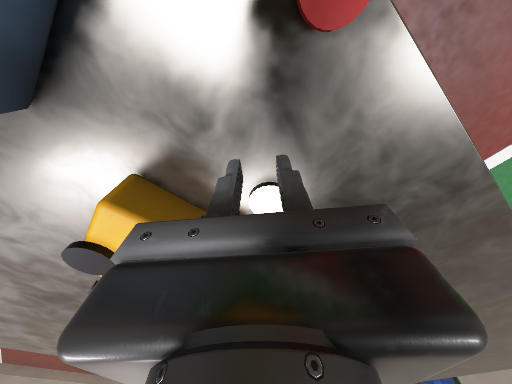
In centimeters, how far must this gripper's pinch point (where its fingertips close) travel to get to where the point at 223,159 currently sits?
5.0

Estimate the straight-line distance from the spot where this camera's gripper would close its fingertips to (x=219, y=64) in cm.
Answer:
8.8

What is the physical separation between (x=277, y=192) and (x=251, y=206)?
0.122 feet

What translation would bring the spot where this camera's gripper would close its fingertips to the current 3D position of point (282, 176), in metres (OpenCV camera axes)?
(0.016, 0.012, -0.036)

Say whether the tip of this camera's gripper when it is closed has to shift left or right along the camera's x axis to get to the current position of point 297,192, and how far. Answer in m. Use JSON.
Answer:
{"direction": "right", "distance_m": 0.022}

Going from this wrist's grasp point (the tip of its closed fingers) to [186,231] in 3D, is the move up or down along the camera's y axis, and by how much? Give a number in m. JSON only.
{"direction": "down", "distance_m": 0.039}

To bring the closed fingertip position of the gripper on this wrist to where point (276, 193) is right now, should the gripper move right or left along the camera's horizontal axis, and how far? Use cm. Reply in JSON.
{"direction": "right", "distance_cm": 2.1}

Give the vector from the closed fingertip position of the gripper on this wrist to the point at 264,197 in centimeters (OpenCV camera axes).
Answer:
(0.7, 2.9, 5.0)

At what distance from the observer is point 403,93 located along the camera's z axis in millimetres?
156

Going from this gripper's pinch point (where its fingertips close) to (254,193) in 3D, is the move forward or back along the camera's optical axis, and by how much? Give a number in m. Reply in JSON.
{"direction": "forward", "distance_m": 0.047}

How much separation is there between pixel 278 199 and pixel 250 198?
33 mm

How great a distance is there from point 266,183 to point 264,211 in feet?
0.128

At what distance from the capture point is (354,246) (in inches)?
2.45

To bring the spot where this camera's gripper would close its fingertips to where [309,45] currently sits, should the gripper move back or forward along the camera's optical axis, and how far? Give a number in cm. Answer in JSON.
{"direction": "back", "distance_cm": 2.5}

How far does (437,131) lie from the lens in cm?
17.5

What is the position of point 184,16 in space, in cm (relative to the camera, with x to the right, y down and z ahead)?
(-5.1, -12.5, 12.8)

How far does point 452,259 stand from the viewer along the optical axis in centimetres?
29.6

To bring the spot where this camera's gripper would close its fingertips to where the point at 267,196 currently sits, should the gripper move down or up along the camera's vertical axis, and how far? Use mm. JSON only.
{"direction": "down", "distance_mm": 28}

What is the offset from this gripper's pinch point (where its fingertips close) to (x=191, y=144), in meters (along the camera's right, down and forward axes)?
(-0.068, -0.026, 0.021)

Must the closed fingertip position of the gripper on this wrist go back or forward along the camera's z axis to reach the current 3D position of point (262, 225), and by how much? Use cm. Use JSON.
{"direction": "back", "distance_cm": 8.9}
